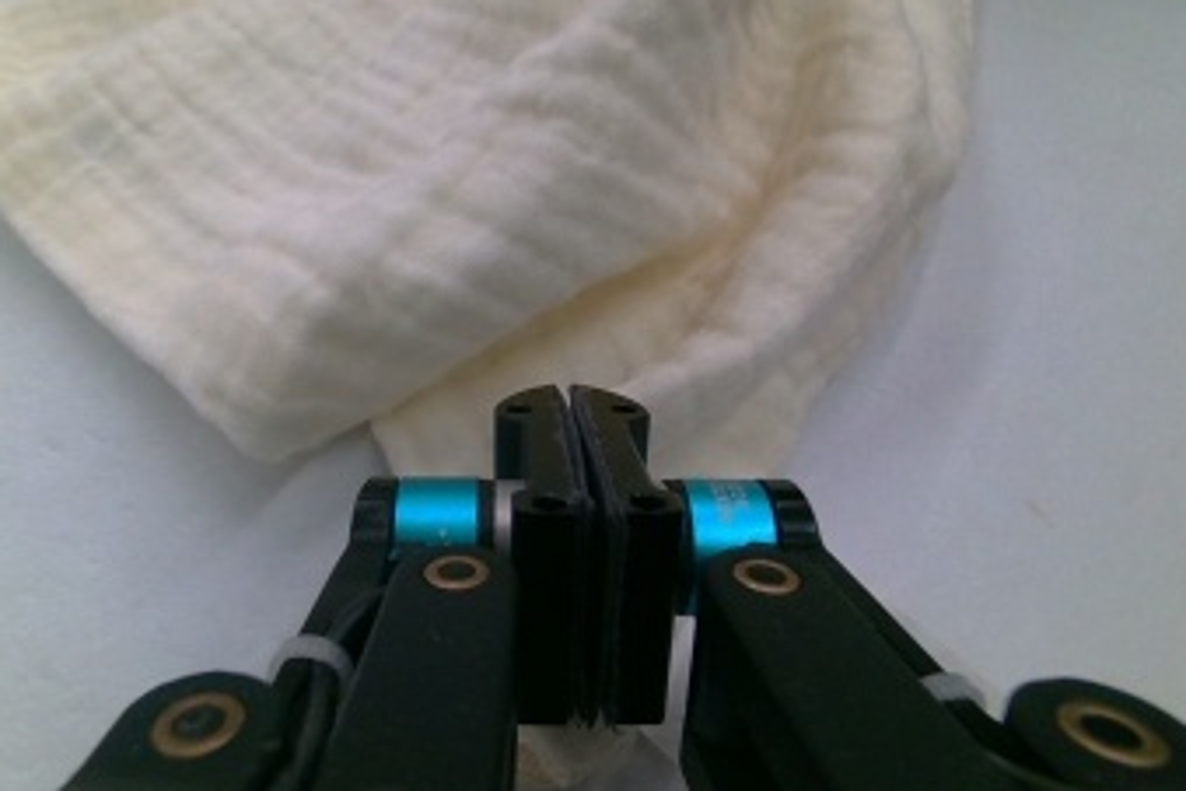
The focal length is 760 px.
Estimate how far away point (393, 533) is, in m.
0.08
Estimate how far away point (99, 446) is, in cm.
12.7
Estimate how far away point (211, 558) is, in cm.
11.8
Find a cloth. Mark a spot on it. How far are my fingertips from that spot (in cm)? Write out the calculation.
Where the fingertips would meet: pixel (555, 467), depth ≈ 11.4 cm
Cloth: pixel (400, 208), depth ≈ 11.2 cm
Forward = object depth − fingertip depth = 11.2 − 11.4 = -0.2 cm
Right of the fingertips ≈ -2.3 cm
Down from the fingertips ≈ -3.8 cm
Total distance = √(forward² + right² + down²) = √((-0.2)² + (-2.3)² + (-3.8)²) = 4.4 cm
